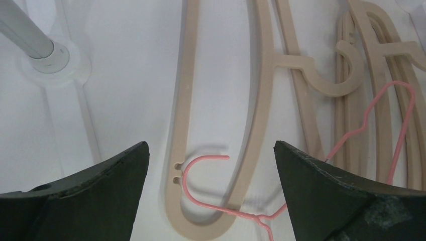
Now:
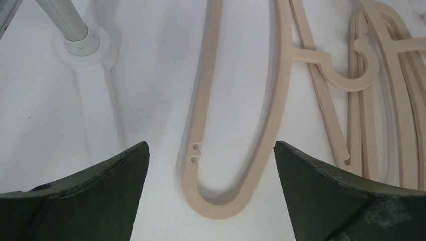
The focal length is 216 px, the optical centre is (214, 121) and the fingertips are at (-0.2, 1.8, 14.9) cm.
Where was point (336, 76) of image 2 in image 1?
[320, 81]
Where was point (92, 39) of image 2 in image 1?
[60, 55]
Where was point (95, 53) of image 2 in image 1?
[65, 69]
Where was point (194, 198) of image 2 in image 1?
[178, 220]
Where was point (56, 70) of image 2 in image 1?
[24, 90]
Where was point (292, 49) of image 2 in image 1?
[275, 55]
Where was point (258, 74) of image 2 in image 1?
[240, 82]
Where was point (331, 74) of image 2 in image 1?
[314, 79]
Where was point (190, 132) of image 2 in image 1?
[170, 151]
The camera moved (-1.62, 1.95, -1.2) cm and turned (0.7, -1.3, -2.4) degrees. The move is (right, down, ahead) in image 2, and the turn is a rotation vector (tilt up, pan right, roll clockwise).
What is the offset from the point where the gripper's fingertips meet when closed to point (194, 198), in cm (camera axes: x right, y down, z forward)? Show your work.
In image 1: (178, 220)
Lens distortion: small
Without the rotation = (178, 220) rotated by (-0.7, 1.3, 2.4) degrees = (179, 221)
Disparity in y = 221 − 198 = 23 px
Pixels from centre = 221 − 121 = 100 px
Depth = (focal length × move down − pixels from centre × move ahead) ÷ disparity = (216 × 1.95 − 100 × (-1.2)) ÷ 23 = (421.2 − (-120)) ÷ 23 = 541.2 ÷ 23 = 23.5 cm
Right of the camera = (x − centre x) × depth ÷ focal length = (194 − 214) × 23.5 ÷ 216 = -2.2 cm
Down from the camera = (y − centre y) × depth ÷ focal length = (198 − 121) × 23.5 ÷ 216 = 8.4 cm
Offset = (right, down, depth) − fingertips = (-2.2, 8.4, 23.5) − (-0.2, 1.8, 14.9) = (-2.0, 6.6, 8.6) cm
Would closing now pinch that exact spot? no
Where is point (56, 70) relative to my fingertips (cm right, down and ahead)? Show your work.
In image 1: (24, 90)
Lens distortion: small
Without the rotation = (24, 90) rotated by (-0.7, 1.3, 2.4) degrees = (34, 86)
Disparity in x = 34 − 56 = -22 px
Pixels from centre = 34 − 214 = -180 px
Depth = (focal length × move right − pixels from centre × move ahead) ÷ disparity = (216 × (-1.62) − (-180) × (-1.2)) ÷ (-22) = (-349.92 − 216) ÷ (-22) = -565.92 ÷ (-22) = 25.7 cm
Right of the camera = (x − centre x) × depth ÷ focal length = (56 − 214) × 25.7 ÷ 216 = -18.8 cm
Down from the camera = (y − centre y) × depth ÷ focal length = (70 − 121) × 25.7 ÷ 216 = -6.1 cm
Offset = (right, down, depth) − fingertips = (-18.8, -6.1, 25.7) − (-0.2, 1.8, 14.9) = (-18.6, -7.9, 10.8) cm
Would closing now pinch that exact spot? no
